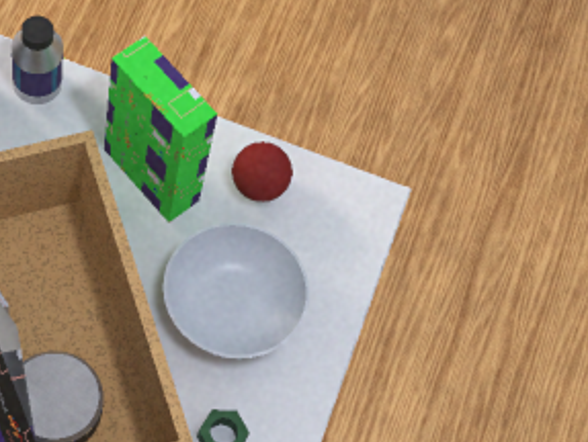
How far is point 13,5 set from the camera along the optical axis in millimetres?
2346

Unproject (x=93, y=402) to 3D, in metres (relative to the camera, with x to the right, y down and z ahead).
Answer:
(-0.172, 0.156, 1.361)

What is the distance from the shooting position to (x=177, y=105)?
1345 mm

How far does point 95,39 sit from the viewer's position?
7.680 feet

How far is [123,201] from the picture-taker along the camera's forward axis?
4.884 ft

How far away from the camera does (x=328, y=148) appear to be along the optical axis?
2.319 m

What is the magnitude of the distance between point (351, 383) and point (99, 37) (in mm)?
637

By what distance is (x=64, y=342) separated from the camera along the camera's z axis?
4.650 ft

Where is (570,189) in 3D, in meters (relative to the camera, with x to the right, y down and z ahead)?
(0.399, -0.046, 2.348)

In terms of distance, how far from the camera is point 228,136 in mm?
1535

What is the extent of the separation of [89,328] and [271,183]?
0.702ft

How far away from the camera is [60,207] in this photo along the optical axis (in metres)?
1.473
